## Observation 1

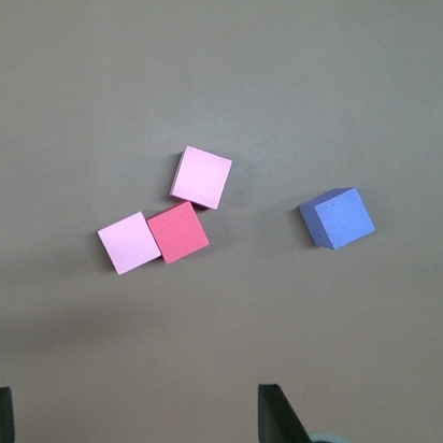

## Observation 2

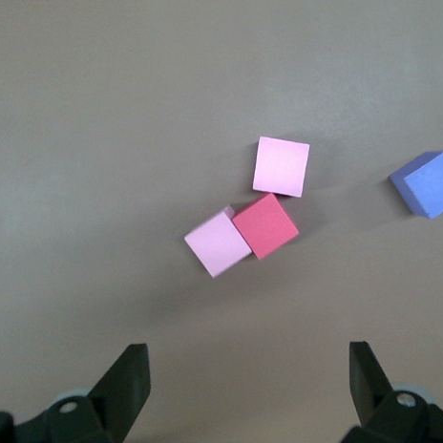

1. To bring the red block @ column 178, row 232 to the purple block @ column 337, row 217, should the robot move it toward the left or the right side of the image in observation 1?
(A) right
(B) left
(A) right
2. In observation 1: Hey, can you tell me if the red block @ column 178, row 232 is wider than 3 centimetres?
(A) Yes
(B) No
(A) Yes
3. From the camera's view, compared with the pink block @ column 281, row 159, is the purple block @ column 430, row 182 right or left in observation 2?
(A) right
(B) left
(A) right
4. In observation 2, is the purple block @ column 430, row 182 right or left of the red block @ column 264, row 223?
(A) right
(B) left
(A) right
